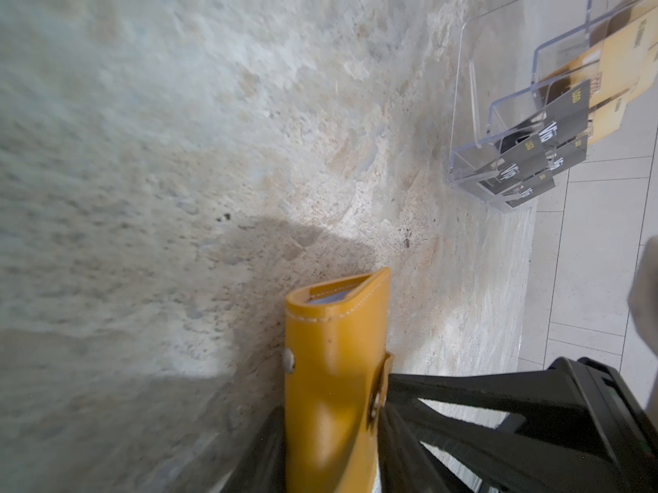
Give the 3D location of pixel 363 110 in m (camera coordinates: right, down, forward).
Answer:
(0.015, -0.054, 0.119)

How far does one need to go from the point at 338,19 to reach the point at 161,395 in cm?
12.5

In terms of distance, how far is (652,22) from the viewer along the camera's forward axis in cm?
15.2

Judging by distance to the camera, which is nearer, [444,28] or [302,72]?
[302,72]

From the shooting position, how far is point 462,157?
19.3 cm

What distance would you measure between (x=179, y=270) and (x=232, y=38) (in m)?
0.059

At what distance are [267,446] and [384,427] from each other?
34mm

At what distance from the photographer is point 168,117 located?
0.216 feet

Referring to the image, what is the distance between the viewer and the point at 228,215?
0.254 ft

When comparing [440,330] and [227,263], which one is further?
[440,330]

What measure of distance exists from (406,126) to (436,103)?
0.141ft

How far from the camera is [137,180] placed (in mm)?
62

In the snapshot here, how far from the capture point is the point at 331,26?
10.1cm

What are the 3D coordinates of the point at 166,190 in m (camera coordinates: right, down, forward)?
(-0.038, -0.012, 0.066)

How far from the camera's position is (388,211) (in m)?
0.140

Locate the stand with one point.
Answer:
(471, 99)

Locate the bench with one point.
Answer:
(122, 171)

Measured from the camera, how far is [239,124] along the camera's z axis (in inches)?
3.09

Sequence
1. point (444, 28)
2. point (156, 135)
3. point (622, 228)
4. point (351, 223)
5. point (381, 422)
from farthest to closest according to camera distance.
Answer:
point (622, 228), point (444, 28), point (351, 223), point (381, 422), point (156, 135)
